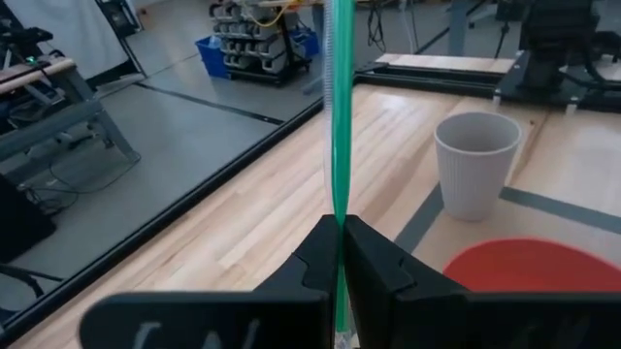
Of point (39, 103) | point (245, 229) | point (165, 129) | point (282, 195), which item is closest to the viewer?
point (245, 229)

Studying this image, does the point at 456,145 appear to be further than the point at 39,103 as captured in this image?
No

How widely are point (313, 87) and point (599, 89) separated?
2.647 metres

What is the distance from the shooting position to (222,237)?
447mm

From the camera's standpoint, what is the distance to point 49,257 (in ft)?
6.188

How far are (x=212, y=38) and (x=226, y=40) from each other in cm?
50.5

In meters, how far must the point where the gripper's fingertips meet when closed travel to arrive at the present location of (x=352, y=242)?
0.025

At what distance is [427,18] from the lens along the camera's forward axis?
11.046 ft

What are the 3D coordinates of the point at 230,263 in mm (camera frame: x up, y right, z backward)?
(-111, -107, -405)

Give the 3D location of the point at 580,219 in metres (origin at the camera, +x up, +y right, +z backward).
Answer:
(-0.047, 0.297, -0.345)

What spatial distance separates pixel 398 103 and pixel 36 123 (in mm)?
2865

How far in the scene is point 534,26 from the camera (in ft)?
1.514

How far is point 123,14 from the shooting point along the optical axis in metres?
4.519

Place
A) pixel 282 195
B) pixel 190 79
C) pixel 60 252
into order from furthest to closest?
pixel 190 79, pixel 60 252, pixel 282 195

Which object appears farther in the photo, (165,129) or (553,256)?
(165,129)

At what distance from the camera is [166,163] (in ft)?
8.118

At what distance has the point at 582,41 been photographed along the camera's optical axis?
454 mm

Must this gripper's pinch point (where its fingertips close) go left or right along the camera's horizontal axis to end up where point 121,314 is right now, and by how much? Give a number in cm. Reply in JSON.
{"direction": "left", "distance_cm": 3.1}

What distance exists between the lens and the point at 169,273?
41.4 cm

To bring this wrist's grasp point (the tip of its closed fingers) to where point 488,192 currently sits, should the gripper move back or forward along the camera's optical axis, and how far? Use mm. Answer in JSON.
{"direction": "forward", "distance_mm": 230}

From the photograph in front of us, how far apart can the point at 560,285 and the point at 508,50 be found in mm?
2857

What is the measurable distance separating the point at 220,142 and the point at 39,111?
1.400m

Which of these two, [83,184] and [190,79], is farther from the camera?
[190,79]

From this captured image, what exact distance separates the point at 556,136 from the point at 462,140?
208mm

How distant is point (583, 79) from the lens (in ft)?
1.628

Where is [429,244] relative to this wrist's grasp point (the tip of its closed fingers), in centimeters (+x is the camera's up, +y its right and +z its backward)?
(-5.9, 12.4, -25.3)

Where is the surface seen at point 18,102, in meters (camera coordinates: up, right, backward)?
(0.566, -2.205, -2.333)
